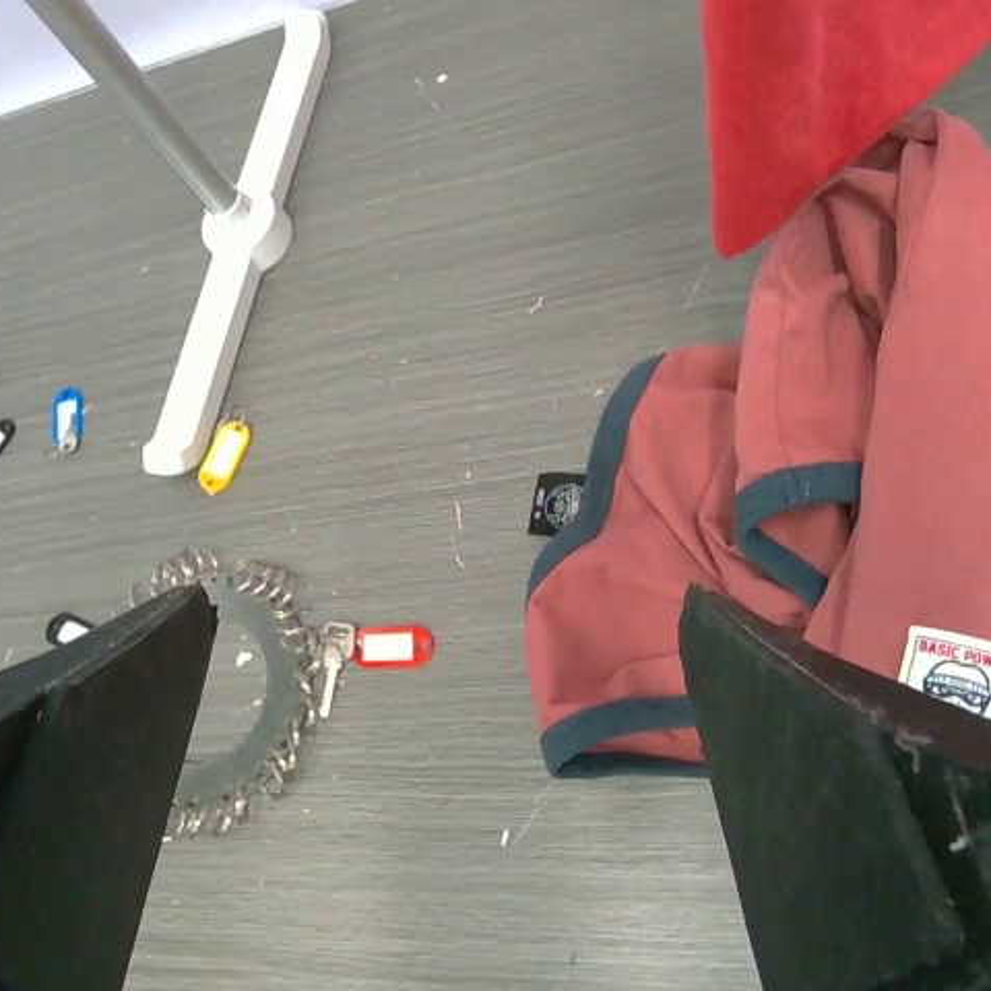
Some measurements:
Q: Would a rightward motion of the gripper carry it toward the red-tagged key @ column 378, row 645?
A: no
Q: Would the yellow key @ column 232, row 438 be to the right of the fingers in this picture?
A: no
Q: When the yellow key @ column 232, row 438 is moved to the red-tagged key @ column 378, row 645, is the motion up or down in the image?
A: down
Q: moving the gripper 10 centimeters forward: do the fingertips end up past the yellow key @ column 232, row 438?
A: no
